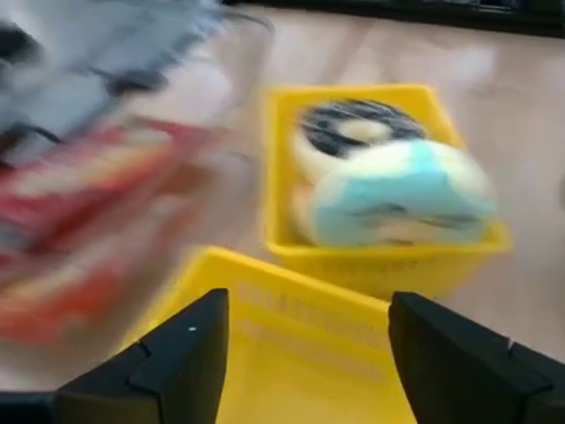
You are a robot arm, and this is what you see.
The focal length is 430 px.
1. Find the distance between the chocolate-iced donut at 350,124 and the camera. In cm, please.
25.2
2. From the camera's perspective on the wrist, up or down to point at the chocolate-iced donut at 350,124?
up
3. teleop check: sideways distance from claw to the chocolate-iced donut at 350,124? In cm, please.
3.9 right
